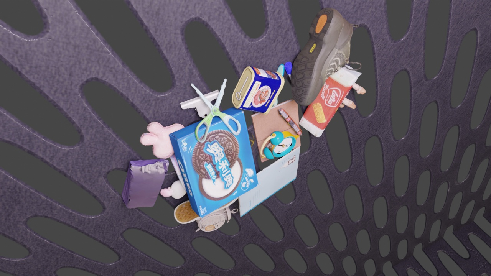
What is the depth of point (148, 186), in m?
0.915
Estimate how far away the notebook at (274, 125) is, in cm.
106.8
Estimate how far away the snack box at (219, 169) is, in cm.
92.6
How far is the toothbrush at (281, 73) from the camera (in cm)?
93.7
